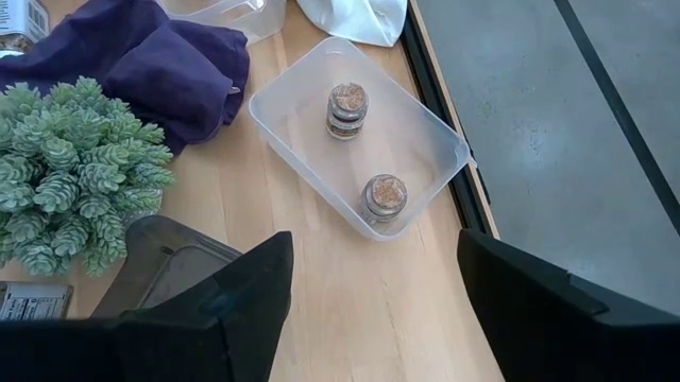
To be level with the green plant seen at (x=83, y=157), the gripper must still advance 5.4 in.
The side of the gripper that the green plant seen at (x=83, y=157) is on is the left.
